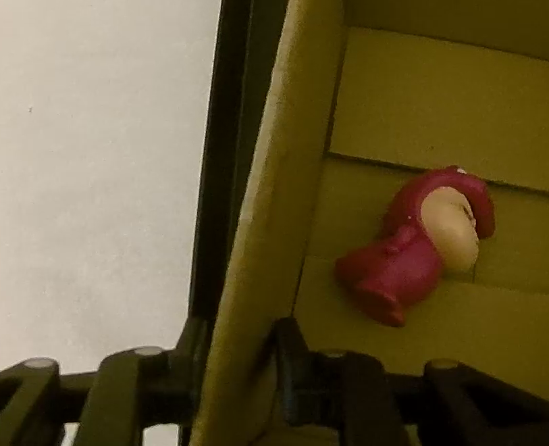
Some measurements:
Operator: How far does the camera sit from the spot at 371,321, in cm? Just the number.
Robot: 18.3
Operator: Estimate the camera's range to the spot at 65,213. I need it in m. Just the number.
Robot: 0.240
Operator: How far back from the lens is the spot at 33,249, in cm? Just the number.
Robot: 24.0
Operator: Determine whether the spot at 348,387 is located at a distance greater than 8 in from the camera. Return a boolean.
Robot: false
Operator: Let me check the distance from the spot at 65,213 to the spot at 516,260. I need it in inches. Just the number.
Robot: 8.3
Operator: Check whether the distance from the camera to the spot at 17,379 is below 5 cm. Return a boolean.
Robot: false
